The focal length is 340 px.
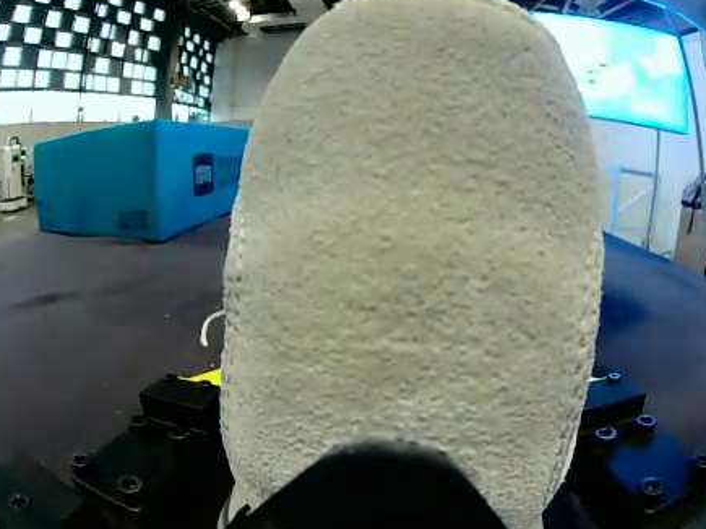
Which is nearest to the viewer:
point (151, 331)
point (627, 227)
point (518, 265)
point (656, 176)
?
point (518, 265)

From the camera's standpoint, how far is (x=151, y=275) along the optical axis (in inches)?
10.48

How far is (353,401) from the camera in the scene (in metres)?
0.044

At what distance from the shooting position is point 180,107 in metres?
5.193

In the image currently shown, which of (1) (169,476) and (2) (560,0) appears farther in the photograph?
(2) (560,0)

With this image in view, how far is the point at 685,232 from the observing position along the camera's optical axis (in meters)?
1.756

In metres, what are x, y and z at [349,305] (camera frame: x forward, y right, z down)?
(0.044, 0.000, 0.005)

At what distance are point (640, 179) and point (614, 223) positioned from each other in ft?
1.671

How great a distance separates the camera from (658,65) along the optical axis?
109.3 centimetres

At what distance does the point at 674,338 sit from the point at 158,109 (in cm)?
654.9

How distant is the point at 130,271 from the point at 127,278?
1.7cm

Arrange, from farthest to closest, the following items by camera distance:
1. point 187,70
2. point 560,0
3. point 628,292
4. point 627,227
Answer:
point 187,70, point 560,0, point 627,227, point 628,292

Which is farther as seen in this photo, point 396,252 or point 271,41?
point 271,41

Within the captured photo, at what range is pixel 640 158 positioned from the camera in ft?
7.294

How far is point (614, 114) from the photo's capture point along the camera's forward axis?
136.6cm

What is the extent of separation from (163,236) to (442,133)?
39.2 cm

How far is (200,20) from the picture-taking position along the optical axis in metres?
4.828

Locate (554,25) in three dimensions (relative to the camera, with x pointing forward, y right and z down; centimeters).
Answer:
(137.8, 114.2, -138.4)

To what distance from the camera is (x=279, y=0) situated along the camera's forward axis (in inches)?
190.20

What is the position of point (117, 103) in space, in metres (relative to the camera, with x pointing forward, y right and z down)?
(4.061, -3.847, -2.376)

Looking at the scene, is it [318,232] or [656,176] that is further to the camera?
[656,176]

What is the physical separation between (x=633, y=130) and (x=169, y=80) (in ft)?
22.124

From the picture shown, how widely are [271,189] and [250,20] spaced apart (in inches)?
279.30
